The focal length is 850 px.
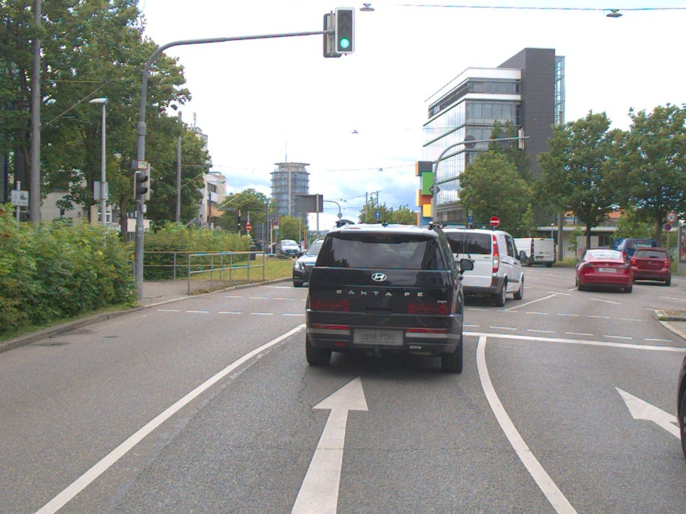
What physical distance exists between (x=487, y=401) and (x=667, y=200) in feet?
150

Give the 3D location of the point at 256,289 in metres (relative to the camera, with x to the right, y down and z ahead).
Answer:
(-2.57, 0.91, 25.36)

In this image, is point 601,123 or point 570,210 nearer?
point 601,123

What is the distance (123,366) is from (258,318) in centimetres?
603

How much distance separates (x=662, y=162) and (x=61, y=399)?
45.4 metres

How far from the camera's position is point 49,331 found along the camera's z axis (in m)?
13.5

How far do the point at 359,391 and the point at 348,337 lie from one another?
0.66 meters

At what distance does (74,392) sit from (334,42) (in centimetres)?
1236

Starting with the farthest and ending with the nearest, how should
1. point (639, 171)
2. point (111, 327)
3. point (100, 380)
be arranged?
point (639, 171) > point (111, 327) > point (100, 380)

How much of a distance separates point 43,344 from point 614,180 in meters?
44.9

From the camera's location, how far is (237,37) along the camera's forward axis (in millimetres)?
19492

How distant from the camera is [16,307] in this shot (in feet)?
43.7

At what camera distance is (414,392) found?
8824 millimetres

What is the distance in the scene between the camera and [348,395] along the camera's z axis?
27.9ft

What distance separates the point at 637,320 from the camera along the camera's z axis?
746 inches

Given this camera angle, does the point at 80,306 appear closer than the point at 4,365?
No

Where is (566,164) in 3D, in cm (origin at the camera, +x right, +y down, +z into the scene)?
(1505, -591, 5700)

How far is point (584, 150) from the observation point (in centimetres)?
5573

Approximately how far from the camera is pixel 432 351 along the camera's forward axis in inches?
360

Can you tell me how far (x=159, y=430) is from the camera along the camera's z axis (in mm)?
6896

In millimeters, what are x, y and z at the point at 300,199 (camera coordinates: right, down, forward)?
(-2245, -2911, 44783)

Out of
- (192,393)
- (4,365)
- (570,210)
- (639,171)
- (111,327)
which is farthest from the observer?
(570,210)

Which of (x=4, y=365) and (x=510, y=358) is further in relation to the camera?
(x=510, y=358)
